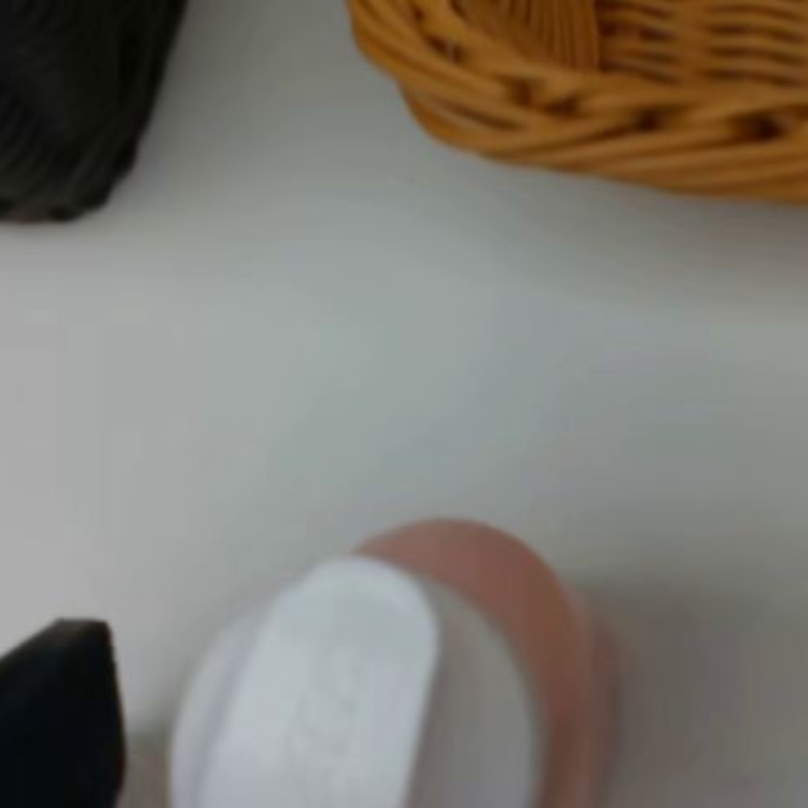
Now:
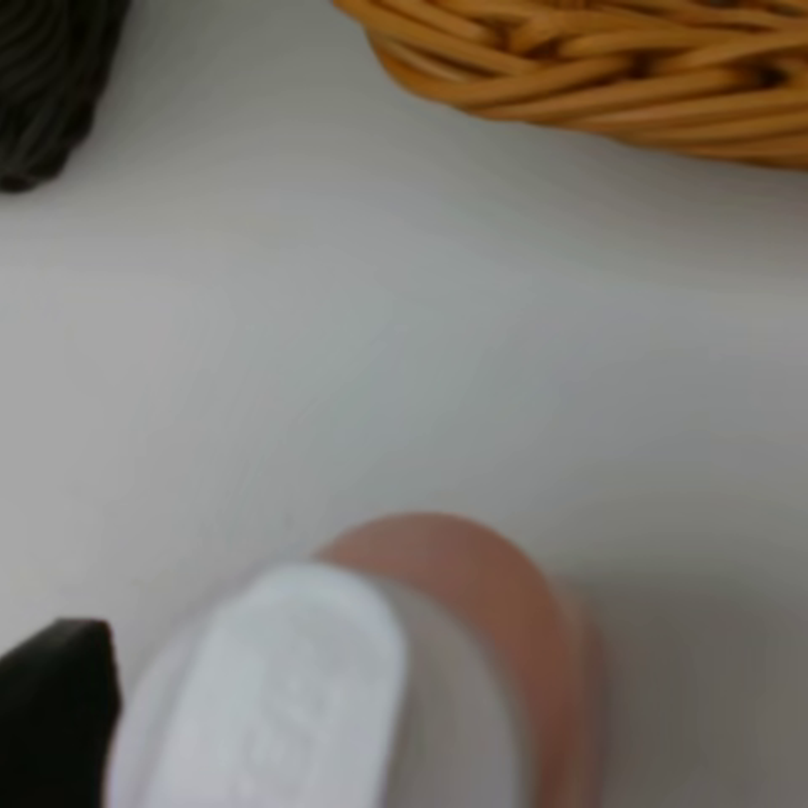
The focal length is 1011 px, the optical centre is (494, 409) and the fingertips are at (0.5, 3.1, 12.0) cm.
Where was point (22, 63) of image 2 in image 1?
[74, 109]
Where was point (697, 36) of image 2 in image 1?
[702, 94]
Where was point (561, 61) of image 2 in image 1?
[577, 116]
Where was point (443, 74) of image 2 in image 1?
[469, 126]
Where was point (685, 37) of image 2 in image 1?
[691, 96]
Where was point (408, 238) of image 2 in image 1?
[432, 267]
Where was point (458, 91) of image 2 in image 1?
[483, 141]
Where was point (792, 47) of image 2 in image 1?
[788, 105]
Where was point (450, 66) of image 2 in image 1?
[475, 119]
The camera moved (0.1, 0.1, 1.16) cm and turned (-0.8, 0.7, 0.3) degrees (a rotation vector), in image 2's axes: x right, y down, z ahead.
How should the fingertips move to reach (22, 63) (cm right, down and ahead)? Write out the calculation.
Match in image 1: (74, 109)
Lens distortion: small
Without the rotation = (74, 109) rotated by (0.8, -0.7, -0.3) degrees = (56, 94)
Disparity in x = 56 - 22 = 34 px
Pixels from centre = 56 - 494 = -438 px
Depth = (focal length × move right - pixels from centre × move ahead) / disparity = (1011 × 0.1 - (-438) × 1.16) / 34 = (101.1 - (-508.08)) / 34 = 609.18 / 34 = 17.9 cm
Right of the camera ≈ -8.2 cm
Down from the camera ≈ -6.1 cm
From the fingertips = (right, down, depth) - fingertips = (-8.2, -6.1, 17.9) - (0.5, 3.1, 12.0) = (-8.7, -9.2, 5.9) cm
Between the fingers? no
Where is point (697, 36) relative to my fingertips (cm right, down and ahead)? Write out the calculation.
Match in image 1: (702, 94)
Lens distortion: small
Without the rotation = (702, 94) rotated by (0.8, -0.7, -0.3) degrees = (688, 78)
Disparity in y = 78 - 36 = 42 px
Pixels from centre = 78 - 409 = -331 px
Depth = (focal length × move down - pixels from centre × move ahead) / disparity = (1011 × 0.1 - (-331) × 1.16) / 42 = (101.1 - (-383.96)) / 42 = 485.06 / 42 = 11.5 cm
Right of the camera = (x - centre x) × depth / focal length = (697 - 494) × 11.5 / 1011 = 2.3 cm
Down from the camera = (y - centre y) × depth / focal length = (36 - 409) × 11.5 / 1011 = -4.2 cm
From the fingertips = (right, down, depth) - fingertips = (2.3, -4.2, 11.5) - (0.5, 3.1, 12.0) = (1.8, -7.3, -0.5) cm
Between the fingers? no
